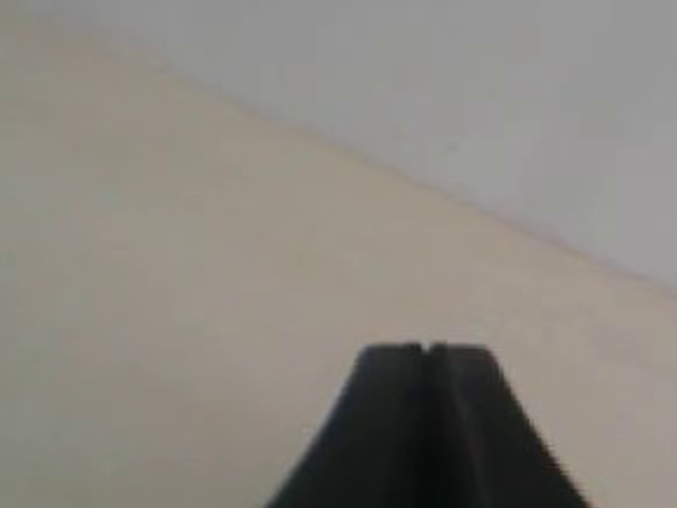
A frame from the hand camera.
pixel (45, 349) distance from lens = 19.8 in
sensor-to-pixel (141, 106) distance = 27.5 in
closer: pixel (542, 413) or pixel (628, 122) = Pixel (542, 413)
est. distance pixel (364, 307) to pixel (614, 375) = 5.6 in
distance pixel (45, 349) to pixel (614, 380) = 11.7 in
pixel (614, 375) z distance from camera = 24.6 in
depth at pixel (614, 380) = 24.5 in
